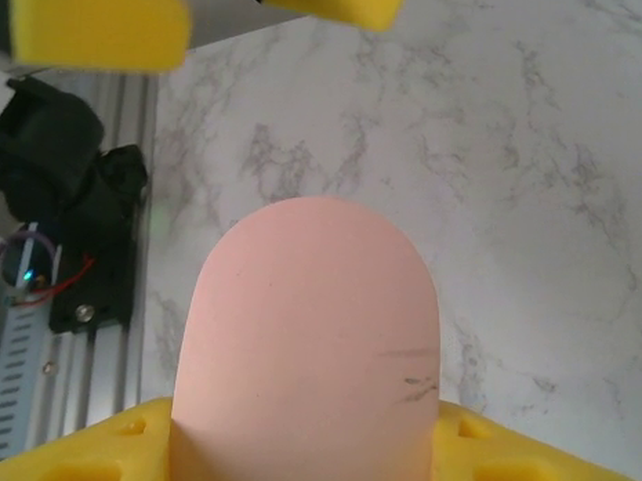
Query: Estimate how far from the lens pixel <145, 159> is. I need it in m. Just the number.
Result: 0.540
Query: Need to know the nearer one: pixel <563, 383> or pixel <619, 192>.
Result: pixel <563, 383>
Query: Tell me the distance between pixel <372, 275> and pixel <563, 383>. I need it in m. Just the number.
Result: 0.307
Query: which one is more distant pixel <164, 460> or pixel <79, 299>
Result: pixel <79, 299>
